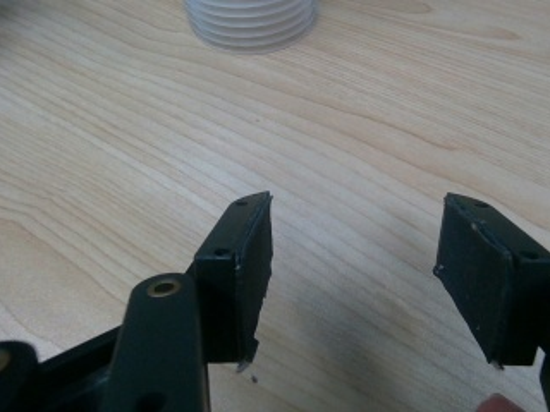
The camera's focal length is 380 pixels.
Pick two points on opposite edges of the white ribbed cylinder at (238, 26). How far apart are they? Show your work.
True size ≈ 6.3 cm
Opposite edges: (191, 26), (311, 26)
Size in the image = 311 - 191 = 120 px
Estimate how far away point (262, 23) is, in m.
0.181
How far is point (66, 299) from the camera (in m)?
0.121
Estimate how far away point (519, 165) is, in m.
0.153
